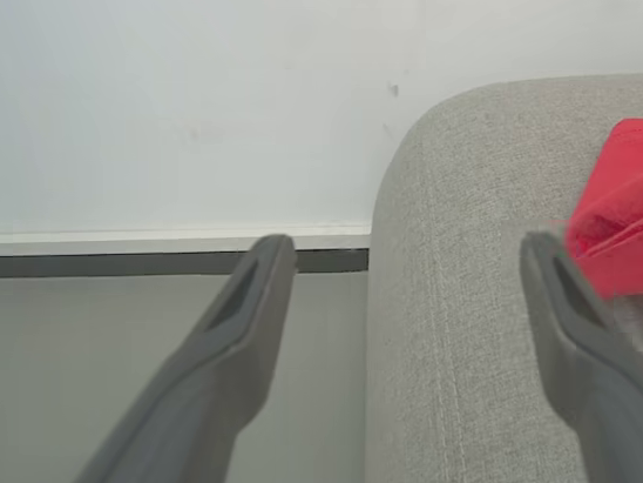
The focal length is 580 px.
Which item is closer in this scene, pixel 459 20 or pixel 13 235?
pixel 459 20

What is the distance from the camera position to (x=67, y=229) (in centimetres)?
72.9

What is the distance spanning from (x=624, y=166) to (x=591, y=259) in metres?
0.081

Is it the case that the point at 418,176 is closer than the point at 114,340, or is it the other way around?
the point at 418,176

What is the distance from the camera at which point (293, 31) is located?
533mm

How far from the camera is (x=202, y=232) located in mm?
707

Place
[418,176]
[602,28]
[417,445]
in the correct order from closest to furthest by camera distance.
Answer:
1. [417,445]
2. [418,176]
3. [602,28]

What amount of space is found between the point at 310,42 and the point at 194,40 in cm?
10.8

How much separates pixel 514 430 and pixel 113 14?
20.04 inches

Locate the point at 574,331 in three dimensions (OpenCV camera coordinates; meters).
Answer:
(0.038, 0.014, 0.080)

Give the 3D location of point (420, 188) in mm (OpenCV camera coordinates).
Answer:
(62, -33, 349)

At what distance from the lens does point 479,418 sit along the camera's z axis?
0.220m

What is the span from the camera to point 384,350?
314 millimetres

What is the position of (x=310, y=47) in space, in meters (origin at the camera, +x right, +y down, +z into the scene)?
(-0.010, -0.182, 0.541)

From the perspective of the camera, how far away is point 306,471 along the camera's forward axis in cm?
55.6

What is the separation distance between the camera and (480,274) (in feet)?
0.877

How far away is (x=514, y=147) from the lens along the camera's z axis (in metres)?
0.324

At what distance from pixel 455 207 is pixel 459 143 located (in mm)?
60

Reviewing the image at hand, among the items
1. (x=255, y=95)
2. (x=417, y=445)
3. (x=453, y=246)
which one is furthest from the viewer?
(x=255, y=95)

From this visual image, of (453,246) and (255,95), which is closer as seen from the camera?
(453,246)

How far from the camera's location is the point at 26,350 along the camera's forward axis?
707mm

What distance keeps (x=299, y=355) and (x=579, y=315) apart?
1.916ft

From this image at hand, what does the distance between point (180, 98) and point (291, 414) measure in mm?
340
